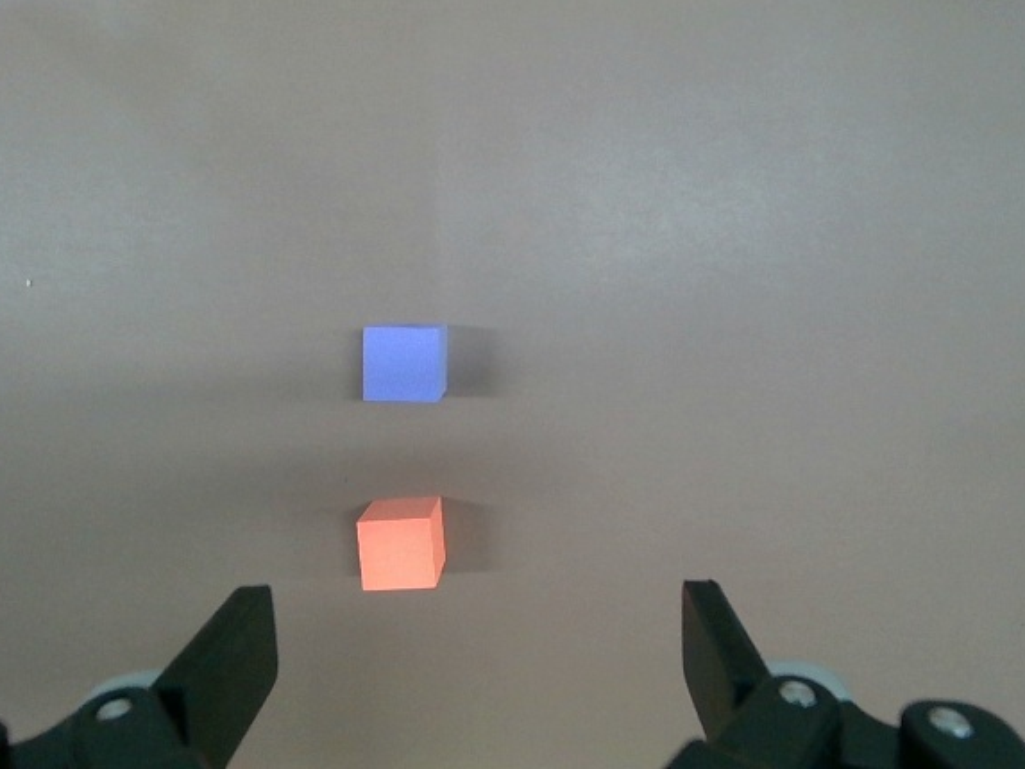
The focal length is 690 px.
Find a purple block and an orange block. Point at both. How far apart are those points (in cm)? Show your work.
Purple block: at (405, 363), depth ~ 55.3 cm
Orange block: at (399, 544), depth ~ 57.2 cm
Difference across the image ~ 15.0 cm
Depth difference = 57.2 - 55.3 = 1.9 cm
Straight-line distance = sqrt(difference across the image**2 + depth difference**2) = sqrt(15.0**2 + 1.9**2) = 15.1 cm
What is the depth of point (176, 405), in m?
0.624
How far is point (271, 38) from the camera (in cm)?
58.5
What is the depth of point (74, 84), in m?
0.592
